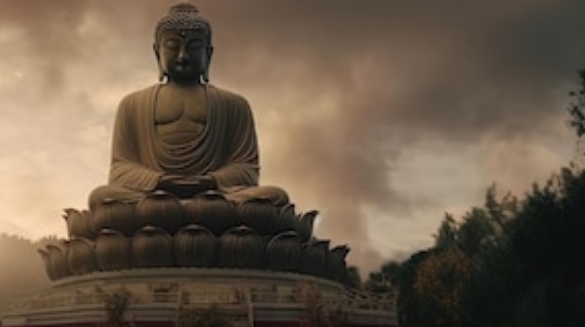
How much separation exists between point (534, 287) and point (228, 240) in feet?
59.5

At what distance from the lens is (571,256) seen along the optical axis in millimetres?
22269

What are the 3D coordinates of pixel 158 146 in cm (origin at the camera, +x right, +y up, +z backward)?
(-601, 77, -4328)

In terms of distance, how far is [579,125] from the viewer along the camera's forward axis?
89.8ft

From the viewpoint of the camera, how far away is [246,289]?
3681cm

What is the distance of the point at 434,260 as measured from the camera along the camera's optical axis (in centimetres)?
3896

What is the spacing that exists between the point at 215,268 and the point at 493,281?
526 inches

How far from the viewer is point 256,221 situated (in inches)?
1574

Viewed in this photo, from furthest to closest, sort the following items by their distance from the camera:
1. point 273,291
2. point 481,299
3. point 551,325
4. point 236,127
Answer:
point 236,127, point 273,291, point 481,299, point 551,325

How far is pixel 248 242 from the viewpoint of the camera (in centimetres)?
3931

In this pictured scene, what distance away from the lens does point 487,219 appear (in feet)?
165

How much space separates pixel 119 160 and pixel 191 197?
457 centimetres

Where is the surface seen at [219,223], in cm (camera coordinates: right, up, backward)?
(-298, -246, -3969)

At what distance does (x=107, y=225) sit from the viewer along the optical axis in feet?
133

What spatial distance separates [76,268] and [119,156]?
18.3ft

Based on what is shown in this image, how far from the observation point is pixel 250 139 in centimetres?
4429

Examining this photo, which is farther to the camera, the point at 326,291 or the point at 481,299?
the point at 326,291

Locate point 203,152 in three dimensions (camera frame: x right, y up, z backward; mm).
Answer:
(-3949, 494, -42882)

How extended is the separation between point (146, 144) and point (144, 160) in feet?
2.45

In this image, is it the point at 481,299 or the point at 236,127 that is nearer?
the point at 481,299

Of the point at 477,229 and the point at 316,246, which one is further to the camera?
the point at 477,229

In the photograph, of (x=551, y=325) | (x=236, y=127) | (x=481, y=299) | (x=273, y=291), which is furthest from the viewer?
(x=236, y=127)

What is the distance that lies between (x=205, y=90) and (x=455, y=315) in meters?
15.4
